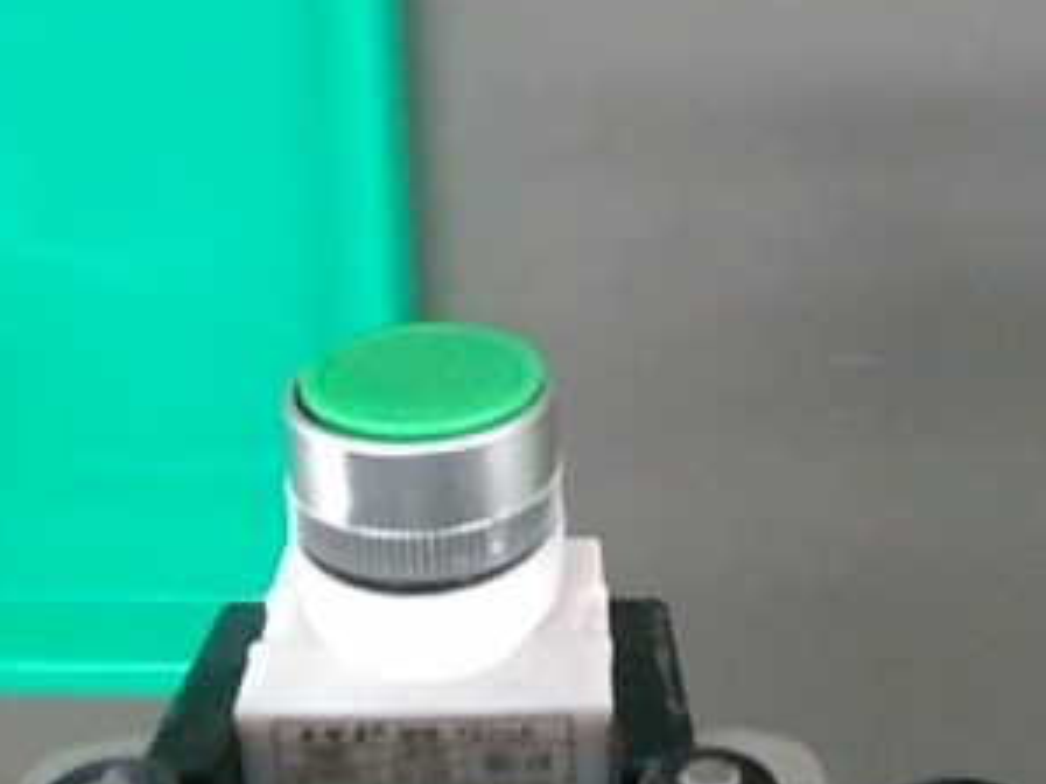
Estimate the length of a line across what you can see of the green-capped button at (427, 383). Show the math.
Real size ≈ 2.6 cm
Edges: (299, 383), (543, 383)
Apparent size = 543 - 299 = 244 px
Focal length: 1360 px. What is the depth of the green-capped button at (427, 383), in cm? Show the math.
Depth = focal length * real size / apparent size = 1360 * 2.6 / 244 = 14.5 cm
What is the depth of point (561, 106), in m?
0.463
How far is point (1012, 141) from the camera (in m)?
0.459
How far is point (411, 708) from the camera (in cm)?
13.4
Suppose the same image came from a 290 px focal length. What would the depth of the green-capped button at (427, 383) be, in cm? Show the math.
Depth = focal length * real size / apparent size = 290 * 2.6 / 244 = 3.1 cm
